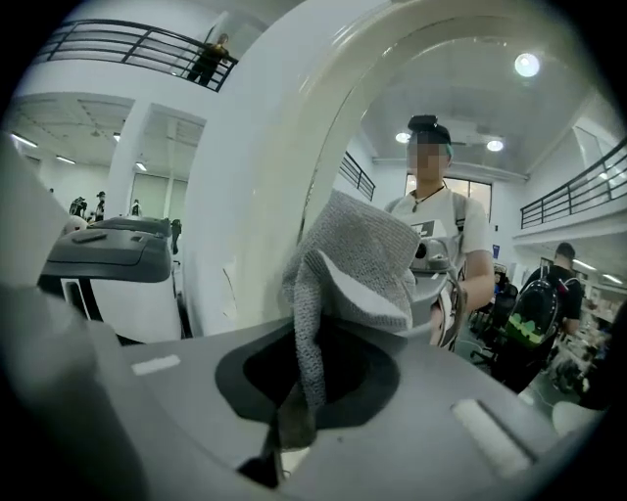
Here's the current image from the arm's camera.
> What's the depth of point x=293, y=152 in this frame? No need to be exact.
Somewhere near 0.11 metres.
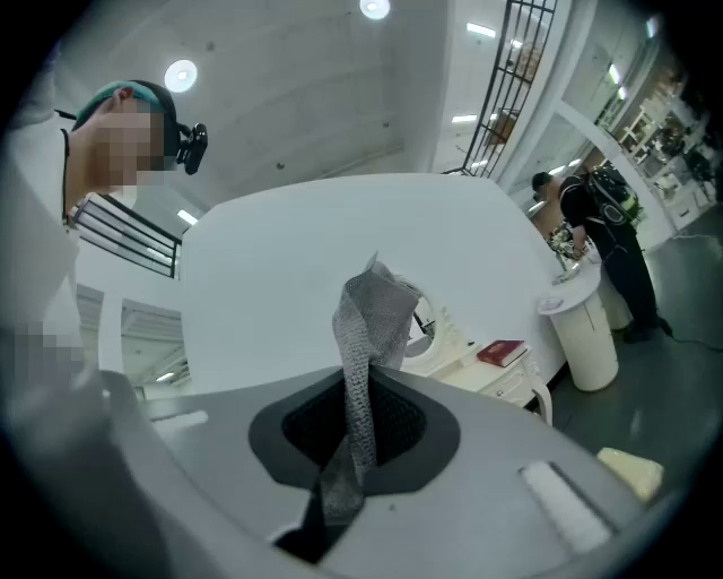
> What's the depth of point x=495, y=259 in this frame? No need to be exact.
Somewhere near 1.21 metres.
